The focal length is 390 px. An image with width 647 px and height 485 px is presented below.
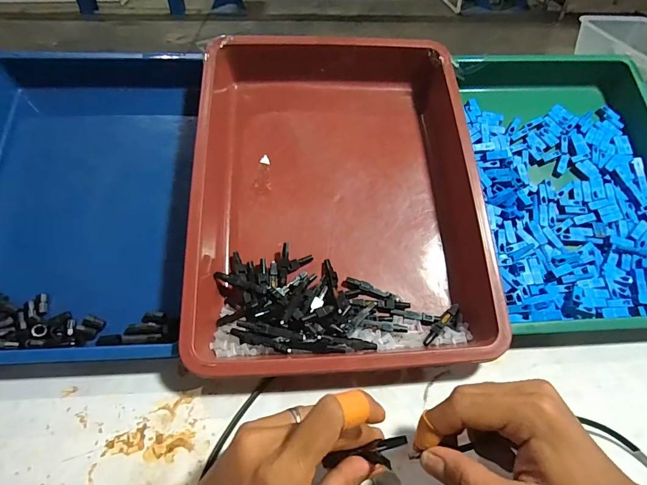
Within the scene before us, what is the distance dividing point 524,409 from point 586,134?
14.49 inches

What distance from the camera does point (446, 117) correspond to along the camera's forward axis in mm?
408

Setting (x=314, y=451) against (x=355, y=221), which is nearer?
(x=314, y=451)

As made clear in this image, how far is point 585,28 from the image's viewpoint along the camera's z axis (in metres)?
0.515

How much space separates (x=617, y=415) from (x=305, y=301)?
272mm

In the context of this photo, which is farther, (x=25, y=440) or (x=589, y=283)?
(x=589, y=283)

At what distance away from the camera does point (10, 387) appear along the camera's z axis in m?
0.324

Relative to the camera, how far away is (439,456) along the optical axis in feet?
0.759

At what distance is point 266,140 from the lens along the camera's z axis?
1.408 ft

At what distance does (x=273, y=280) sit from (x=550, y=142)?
347 millimetres

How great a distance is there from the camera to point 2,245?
0.374 meters

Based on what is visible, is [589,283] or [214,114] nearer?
[589,283]

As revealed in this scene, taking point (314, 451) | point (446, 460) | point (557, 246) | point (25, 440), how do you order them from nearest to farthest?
point (314, 451)
point (446, 460)
point (25, 440)
point (557, 246)

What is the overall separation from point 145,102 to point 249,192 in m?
0.215

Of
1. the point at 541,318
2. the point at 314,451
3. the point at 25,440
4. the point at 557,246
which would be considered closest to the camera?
the point at 314,451

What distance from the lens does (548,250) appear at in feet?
1.264

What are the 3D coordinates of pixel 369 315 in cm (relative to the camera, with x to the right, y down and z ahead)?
(4.3, 6.7, 35.5)

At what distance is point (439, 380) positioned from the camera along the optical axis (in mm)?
331

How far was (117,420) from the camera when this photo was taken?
0.994 ft

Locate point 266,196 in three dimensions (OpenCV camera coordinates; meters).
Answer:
(-0.059, -0.048, 0.404)

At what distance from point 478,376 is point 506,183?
0.652ft

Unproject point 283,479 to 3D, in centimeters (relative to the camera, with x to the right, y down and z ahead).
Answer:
(-2.0, 11.7, 19.1)

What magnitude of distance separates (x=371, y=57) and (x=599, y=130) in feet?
2.667
